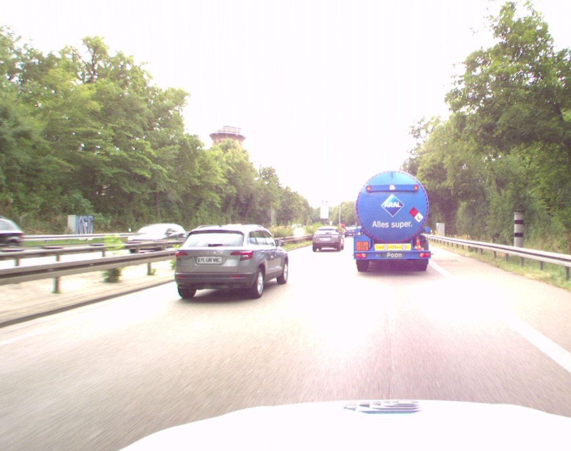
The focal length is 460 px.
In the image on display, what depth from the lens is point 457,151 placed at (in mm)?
27863

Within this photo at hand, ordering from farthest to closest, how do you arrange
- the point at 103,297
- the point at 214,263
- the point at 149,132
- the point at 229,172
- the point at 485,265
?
1. the point at 229,172
2. the point at 149,132
3. the point at 485,265
4. the point at 103,297
5. the point at 214,263

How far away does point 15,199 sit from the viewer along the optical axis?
117 feet

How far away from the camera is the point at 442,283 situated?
12.0 metres

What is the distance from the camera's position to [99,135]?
40351 mm

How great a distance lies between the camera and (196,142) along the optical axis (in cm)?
5380

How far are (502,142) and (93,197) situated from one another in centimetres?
3716

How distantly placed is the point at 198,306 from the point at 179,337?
8.81 feet

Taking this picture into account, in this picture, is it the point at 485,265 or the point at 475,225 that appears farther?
the point at 475,225

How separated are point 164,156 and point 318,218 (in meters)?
28.7

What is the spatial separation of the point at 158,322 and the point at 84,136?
1613 inches

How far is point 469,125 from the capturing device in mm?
18058

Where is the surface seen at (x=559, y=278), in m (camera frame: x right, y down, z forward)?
(7.46, 1.43, 11.38)

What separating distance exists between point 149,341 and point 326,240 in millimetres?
21512

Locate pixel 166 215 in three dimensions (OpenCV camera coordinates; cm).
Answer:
(-1291, -114, 5670)

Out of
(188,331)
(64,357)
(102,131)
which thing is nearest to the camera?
(64,357)

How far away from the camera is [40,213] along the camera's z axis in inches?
1569

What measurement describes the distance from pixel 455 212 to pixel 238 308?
148 ft

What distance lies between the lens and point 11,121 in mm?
31584

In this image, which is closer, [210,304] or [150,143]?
[210,304]

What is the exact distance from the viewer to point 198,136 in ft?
177

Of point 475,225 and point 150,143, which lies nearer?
point 475,225

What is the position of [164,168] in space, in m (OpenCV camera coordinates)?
(-11.32, -5.56, 48.79)
